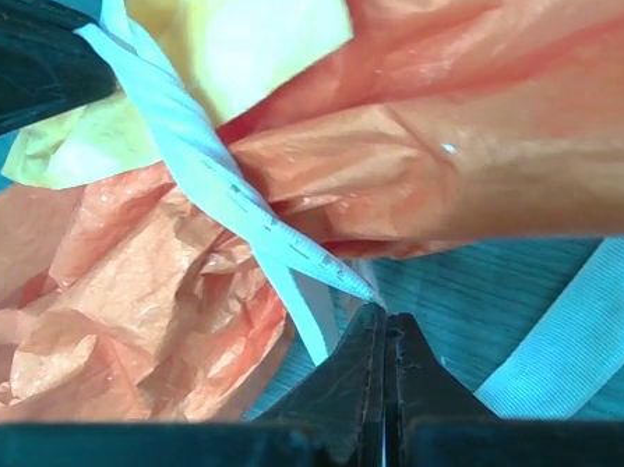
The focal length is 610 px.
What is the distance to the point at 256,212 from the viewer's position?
134 millimetres

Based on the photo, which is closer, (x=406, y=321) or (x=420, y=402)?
(x=420, y=402)

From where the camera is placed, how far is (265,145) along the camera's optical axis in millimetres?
134

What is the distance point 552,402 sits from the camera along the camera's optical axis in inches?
6.44

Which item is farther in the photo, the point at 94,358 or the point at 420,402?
the point at 94,358

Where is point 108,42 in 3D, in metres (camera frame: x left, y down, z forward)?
(0.045, -0.043, 0.145)

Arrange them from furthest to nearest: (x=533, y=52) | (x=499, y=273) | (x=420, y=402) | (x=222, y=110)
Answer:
(x=499, y=273) → (x=222, y=110) → (x=533, y=52) → (x=420, y=402)

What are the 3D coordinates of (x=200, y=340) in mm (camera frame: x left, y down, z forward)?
(30, 30, 170)

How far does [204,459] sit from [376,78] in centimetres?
10.9

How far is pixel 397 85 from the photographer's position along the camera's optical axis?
12.9 centimetres

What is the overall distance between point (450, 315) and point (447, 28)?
0.291 feet

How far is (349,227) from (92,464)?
103 millimetres

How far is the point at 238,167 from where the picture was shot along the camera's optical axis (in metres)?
0.137

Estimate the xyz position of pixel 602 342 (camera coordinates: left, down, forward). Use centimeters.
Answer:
(-7.8, 2.9, 15.3)

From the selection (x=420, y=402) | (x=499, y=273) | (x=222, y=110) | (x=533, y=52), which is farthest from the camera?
(x=499, y=273)

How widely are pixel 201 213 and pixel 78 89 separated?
0.041 metres

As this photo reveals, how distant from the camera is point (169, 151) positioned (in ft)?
0.466

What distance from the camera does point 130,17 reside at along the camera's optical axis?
140 millimetres

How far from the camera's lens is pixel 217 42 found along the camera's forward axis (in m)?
0.140

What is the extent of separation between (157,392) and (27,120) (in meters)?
0.076

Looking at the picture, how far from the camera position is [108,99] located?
161mm

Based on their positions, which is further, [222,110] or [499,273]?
[499,273]

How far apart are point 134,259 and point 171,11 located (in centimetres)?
6.1
